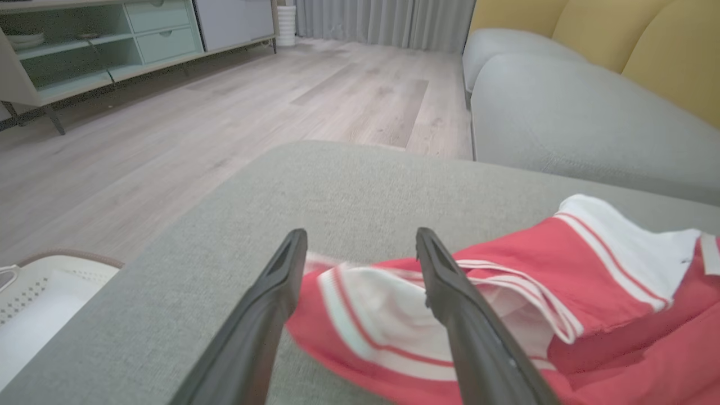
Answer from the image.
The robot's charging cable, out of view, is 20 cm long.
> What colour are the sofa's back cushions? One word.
Yellow
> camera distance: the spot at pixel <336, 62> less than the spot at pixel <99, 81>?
No
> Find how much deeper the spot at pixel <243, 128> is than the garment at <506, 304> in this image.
114.8 cm
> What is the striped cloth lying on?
A grey padded surface
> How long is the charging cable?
20 cm
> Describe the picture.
A dark two-fingered gripper is at a piece of striped fabric on a grey padded surface, in a room with a sofa, a low cabinet and a wood-look floor.
